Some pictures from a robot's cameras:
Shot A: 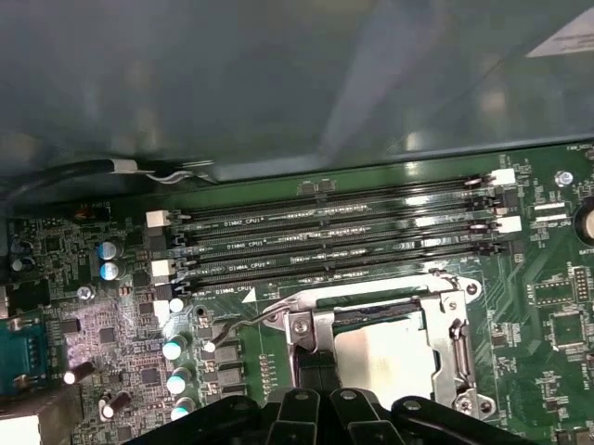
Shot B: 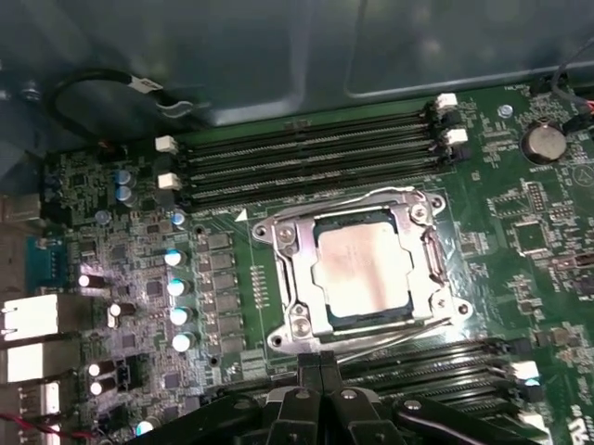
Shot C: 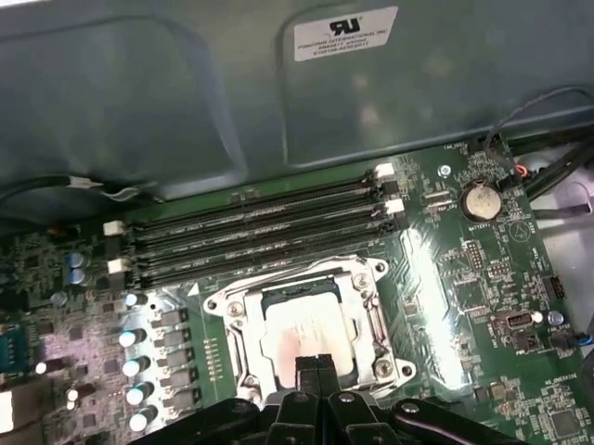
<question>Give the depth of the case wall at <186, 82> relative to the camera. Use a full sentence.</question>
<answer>Measured from the camera, the case wall at <186, 82> is 0.12 meters away.</answer>
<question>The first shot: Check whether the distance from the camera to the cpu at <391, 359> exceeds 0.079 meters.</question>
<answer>yes</answer>
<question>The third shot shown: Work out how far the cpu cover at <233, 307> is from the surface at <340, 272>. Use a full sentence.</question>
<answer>Taking depth into account, the cpu cover at <233, 307> and the surface at <340, 272> are 0.06 meters apart.</answer>
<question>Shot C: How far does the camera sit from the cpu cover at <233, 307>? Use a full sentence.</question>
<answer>Relative to the camera, the cpu cover at <233, 307> sits at a depth of 0.20 meters.</answer>
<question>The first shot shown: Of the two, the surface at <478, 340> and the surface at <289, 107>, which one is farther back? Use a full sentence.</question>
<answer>In terms of distance to the camera, between the surface at <478, 340> and the surface at <289, 107> the larger belongs to the surface at <478, 340>.</answer>
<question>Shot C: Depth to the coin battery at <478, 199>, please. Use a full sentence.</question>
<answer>The coin battery at <478, 199> has a depth from the camera of 0.21 meters.</answer>
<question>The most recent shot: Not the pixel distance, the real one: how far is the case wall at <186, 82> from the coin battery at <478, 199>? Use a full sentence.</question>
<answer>The Euclidean distance from the case wall at <186, 82> to the coin battery at <478, 199> measures 0.17 meters.</answer>
